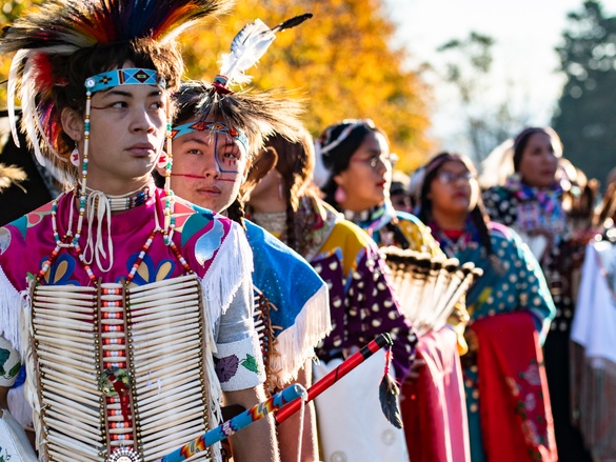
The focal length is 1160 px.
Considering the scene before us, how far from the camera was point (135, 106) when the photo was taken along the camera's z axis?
259 centimetres

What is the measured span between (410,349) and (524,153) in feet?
10.2

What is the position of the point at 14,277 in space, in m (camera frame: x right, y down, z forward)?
(-0.65, 0.10, 2.56)

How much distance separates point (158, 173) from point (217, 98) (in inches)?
11.6

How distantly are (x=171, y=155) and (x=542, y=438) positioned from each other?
9.99ft

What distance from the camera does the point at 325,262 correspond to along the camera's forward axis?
13.1ft

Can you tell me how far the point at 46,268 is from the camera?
2.56 m

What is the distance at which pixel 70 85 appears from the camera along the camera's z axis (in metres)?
2.66

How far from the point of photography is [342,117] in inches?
748

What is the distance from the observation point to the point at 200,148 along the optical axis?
10.7 ft

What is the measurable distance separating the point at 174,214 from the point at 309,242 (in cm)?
142

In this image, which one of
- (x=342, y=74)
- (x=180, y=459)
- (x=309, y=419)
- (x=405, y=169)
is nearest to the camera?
(x=180, y=459)

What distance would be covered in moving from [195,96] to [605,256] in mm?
4119

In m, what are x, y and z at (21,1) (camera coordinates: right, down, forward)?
(-1.65, -1.33, 6.69)

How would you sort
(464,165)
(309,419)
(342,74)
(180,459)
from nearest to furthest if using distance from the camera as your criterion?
1. (180,459)
2. (309,419)
3. (464,165)
4. (342,74)

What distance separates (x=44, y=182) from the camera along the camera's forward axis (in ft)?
14.5

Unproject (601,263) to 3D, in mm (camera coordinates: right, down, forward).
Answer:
(1702, 190, 6722)

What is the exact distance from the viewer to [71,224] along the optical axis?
2599mm

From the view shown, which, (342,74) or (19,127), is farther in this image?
(342,74)

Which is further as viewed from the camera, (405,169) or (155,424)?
(405,169)

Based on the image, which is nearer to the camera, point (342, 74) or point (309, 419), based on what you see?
point (309, 419)

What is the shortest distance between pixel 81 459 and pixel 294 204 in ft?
5.32

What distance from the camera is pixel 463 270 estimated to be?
4610 millimetres
